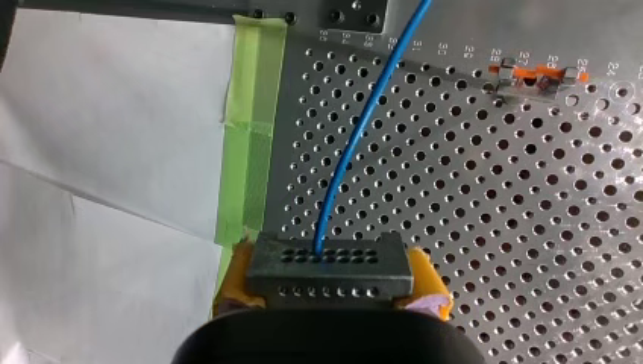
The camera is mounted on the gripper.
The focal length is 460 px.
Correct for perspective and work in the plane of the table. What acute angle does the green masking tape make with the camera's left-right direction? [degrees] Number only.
81
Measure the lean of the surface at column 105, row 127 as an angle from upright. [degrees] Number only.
86
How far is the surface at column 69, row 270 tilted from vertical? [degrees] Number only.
84
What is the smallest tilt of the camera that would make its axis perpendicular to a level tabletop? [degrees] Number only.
21
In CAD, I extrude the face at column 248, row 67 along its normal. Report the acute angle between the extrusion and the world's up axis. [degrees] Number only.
0
